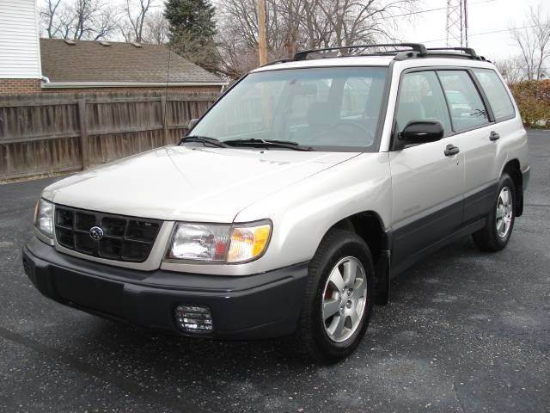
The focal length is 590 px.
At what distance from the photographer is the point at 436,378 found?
3.22 meters

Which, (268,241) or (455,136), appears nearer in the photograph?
(268,241)

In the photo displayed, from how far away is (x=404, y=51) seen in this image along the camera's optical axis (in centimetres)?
455

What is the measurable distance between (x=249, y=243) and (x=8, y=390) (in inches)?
62.1

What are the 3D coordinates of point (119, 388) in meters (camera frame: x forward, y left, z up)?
(3.17, 0.83, -0.97)

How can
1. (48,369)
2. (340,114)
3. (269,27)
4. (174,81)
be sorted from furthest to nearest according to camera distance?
1. (269,27)
2. (174,81)
3. (340,114)
4. (48,369)

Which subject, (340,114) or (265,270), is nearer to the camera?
(265,270)

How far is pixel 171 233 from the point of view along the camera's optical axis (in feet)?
9.45

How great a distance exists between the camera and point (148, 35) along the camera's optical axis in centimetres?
4897

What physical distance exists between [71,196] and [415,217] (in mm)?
2207

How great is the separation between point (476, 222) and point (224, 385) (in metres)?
2.86

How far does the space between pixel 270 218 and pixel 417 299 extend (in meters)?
2.05

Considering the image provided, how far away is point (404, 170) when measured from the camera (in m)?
3.86

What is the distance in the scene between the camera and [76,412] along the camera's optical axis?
116 inches

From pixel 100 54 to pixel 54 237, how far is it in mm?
22316

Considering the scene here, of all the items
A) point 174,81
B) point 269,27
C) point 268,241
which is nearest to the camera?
point 268,241

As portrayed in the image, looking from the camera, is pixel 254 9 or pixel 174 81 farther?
pixel 254 9

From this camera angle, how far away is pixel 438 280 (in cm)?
491

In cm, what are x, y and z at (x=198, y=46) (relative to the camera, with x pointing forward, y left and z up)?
(3575, 464, 968)

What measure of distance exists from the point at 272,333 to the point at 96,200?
1.16 metres

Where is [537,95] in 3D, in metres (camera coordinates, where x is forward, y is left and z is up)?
(21.69, -9.62, 4.05)

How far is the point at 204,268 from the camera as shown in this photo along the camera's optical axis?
9.32 ft

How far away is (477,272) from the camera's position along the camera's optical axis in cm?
511
